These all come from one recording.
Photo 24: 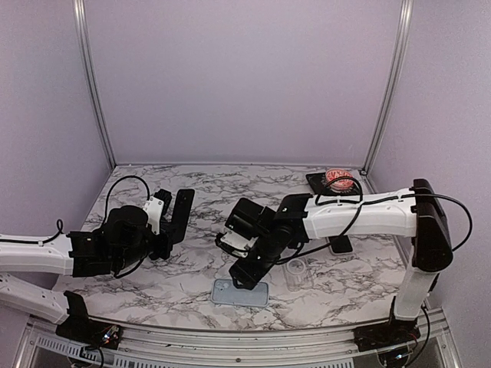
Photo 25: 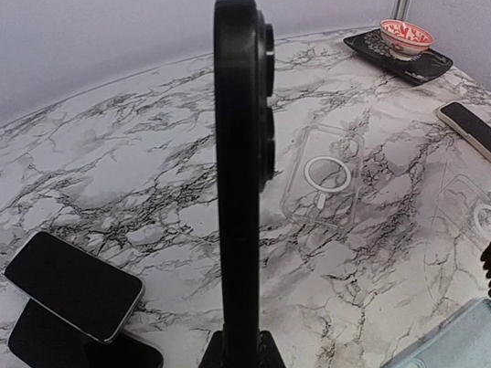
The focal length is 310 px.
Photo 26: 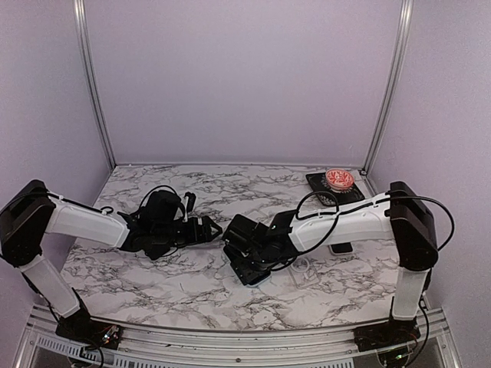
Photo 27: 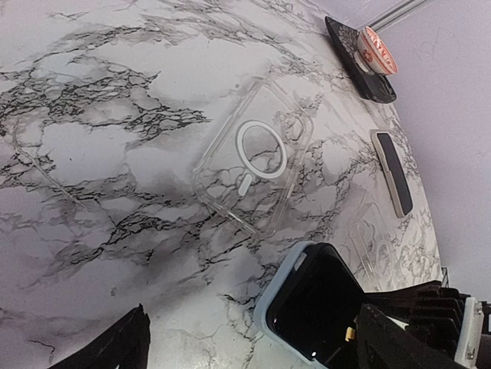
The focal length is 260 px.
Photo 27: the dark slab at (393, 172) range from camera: 383 millimetres
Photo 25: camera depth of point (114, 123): 417 millimetres
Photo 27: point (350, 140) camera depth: 340 millimetres
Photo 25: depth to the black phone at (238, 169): 58 millimetres
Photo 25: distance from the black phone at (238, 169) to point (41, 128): 496 millimetres
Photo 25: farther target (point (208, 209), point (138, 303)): point (208, 209)
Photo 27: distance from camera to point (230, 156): 205 millimetres
